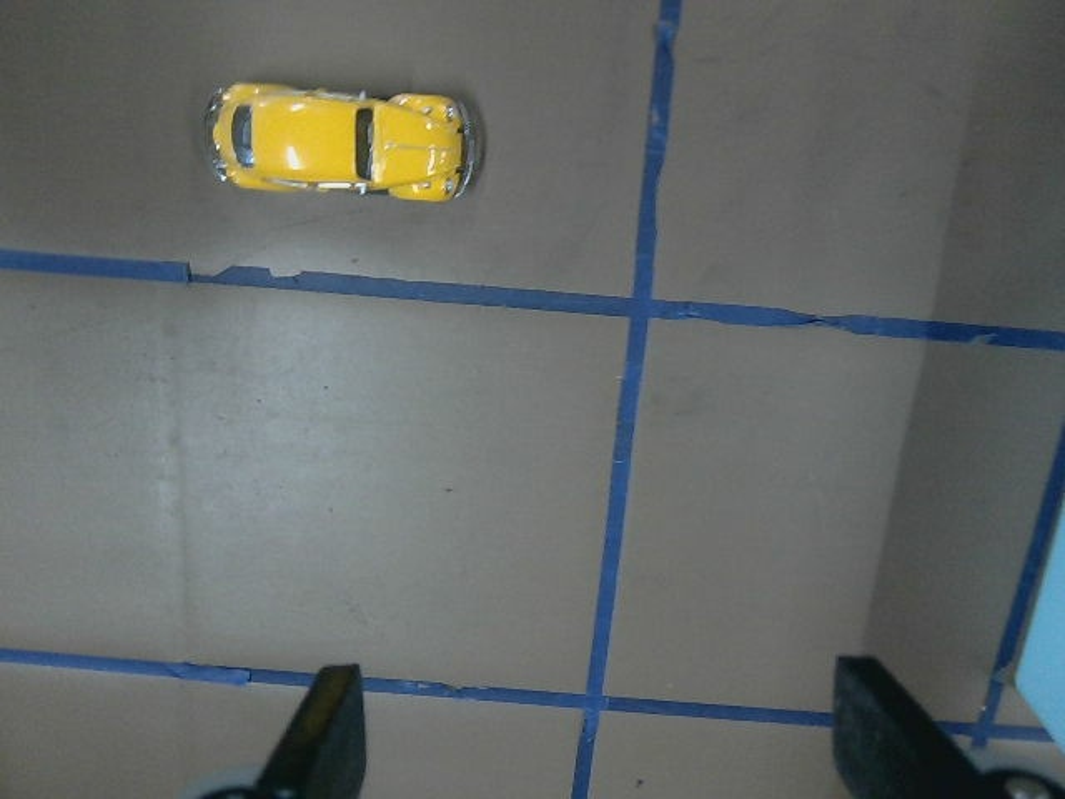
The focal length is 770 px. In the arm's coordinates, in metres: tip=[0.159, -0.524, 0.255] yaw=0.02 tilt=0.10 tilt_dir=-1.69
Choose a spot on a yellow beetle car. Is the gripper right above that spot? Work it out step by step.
Yellow beetle car: pixel (275, 137)
Where the gripper would land: (565, 404)
Gap right in the picture ≈ -0.128 m
Gap up in the picture ≈ 0.135 m
Picture right, in the arm's axes = (cos(yaw), sin(yaw)) = (cos(0.02), sin(0.02)) = (1.000, 0.020)
Picture up, in the arm's axes = (-sin(yaw), cos(yaw)) = (-0.020, 1.000)
Move = gap right × picture right + gap up × picture up = -0.128 × (1.000, 0.020) + 0.135 × (-0.020, 1.000) = (-0.131, 0.132) m
Goal = tip + move = (0.159, -0.524) + (-0.131, 0.132) = (0.028, -0.392) m
Distance to move = √((-0.131)² + 0.132²) = 0.186 m
Lined up (within 0.02 m)? 0.186 ≥ 0.02, so no
